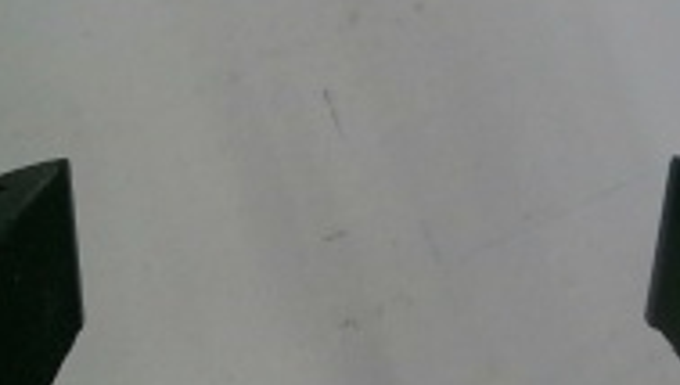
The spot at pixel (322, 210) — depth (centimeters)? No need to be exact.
approximately 25 centimeters
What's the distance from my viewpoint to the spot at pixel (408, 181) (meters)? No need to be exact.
approximately 0.25 meters
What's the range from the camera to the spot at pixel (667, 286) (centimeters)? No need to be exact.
approximately 10 centimeters
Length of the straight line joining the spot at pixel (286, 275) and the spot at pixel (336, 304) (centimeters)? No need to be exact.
approximately 2 centimeters
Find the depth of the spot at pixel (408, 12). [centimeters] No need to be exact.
approximately 25 centimeters
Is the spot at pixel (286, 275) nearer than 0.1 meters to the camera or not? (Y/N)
N
